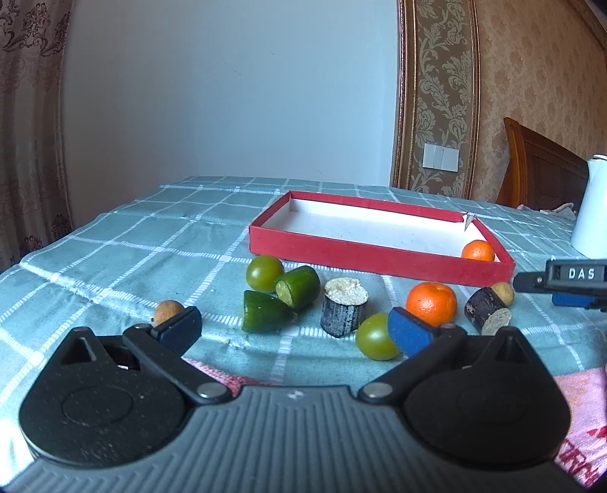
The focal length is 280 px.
* **distance from camera to pixel column 383, row 47 (cm):** 79
* **pixel column 351, row 133 vs pixel column 143, row 314 closest:** pixel column 143, row 314
* **depth at pixel column 328, row 68 (cm):** 82
* **pixel column 366, row 259 depth from viewpoint (cm):** 29
* **depth to pixel column 382, row 183 (cm):** 97
* **pixel column 127, row 187 camera distance (cm):** 88
